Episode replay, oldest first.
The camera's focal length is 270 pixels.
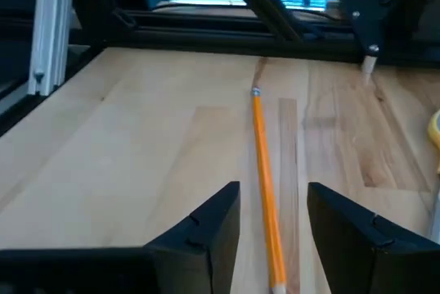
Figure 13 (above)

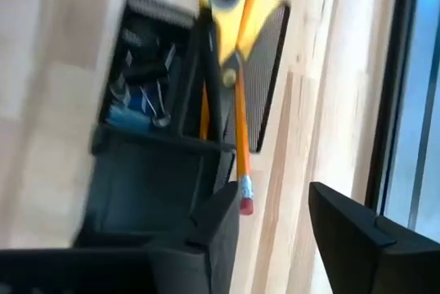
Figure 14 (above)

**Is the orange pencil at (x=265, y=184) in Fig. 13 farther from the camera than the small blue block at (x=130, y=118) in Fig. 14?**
No

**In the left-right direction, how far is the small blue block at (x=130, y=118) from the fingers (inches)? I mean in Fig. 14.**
Left: 5 inches

